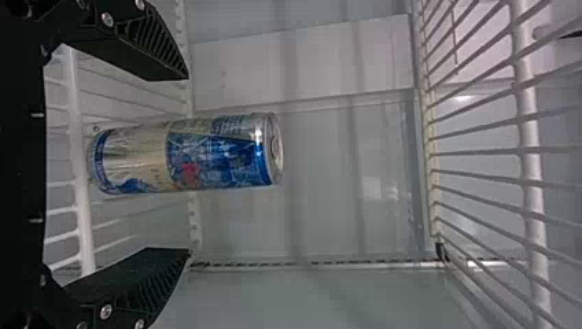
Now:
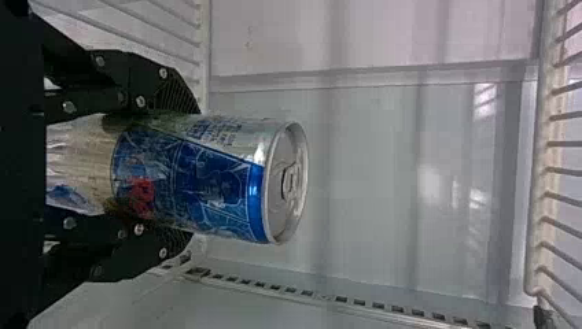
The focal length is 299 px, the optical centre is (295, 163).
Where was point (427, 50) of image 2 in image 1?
[351, 84]
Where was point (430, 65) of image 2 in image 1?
[354, 94]
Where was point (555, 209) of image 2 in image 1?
[438, 179]
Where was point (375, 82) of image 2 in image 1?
[319, 108]
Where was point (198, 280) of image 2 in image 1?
[202, 269]
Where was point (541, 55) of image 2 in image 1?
[418, 85]
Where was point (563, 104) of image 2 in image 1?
[434, 114]
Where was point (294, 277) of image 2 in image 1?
[276, 258]
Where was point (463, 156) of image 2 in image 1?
[383, 153]
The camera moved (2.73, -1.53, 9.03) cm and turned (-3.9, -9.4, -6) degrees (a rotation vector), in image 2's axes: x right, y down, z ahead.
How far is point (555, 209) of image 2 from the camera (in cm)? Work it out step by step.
Same point in image 1: (438, 179)
Lens distortion: small
Without the rotation = (438, 179) rotated by (3.9, 9.4, 6) degrees = (502, 178)
Disparity in x = 502 - 555 = -53 px
Pixels from centre = 502 - 295 = 207 px
Depth = (focal length × move right - pixels from centre × move ahead) / disparity = (299 × 2.73 - 207 × 9.03) / (-53) = (816.27 - 1869.21) / (-53) = -1052.94 / (-53) = 19.9 cm
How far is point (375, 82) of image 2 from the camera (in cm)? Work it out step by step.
Same point in image 1: (319, 108)
Lens distortion: small
Without the rotation = (319, 108) rotated by (3.9, 9.4, 6) degrees = (377, 90)
Disparity in y = 90 - 82 = 8 px, too small to triangulate
Depth by eye ≈ 25.1 cm
